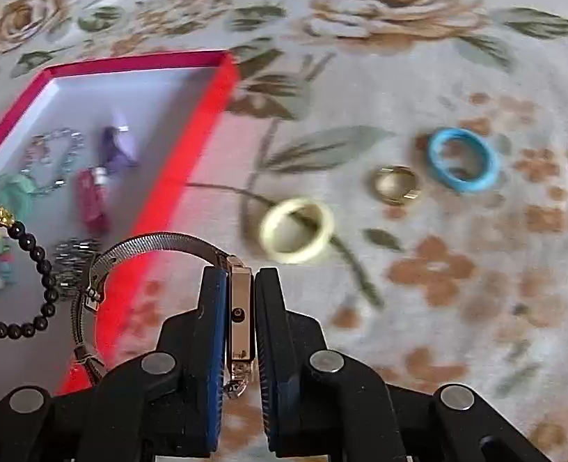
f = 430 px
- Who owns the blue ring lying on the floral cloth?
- I can't tell from the photo who owns it.
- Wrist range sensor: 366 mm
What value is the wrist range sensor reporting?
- The wrist range sensor is reporting 366 mm.
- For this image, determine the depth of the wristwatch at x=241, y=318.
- About 0.113 metres.
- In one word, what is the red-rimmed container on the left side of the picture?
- Box
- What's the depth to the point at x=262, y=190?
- About 0.249 metres.
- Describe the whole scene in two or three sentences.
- A black gripper holds a watch with a metal mesh band above a cloth printed with flowers and leaves. On the left is a red-rimmed box with beaded jewelry and other small items in it. Three rings, one pale yellow, one gold-colored and one blue, lie on the cloth.
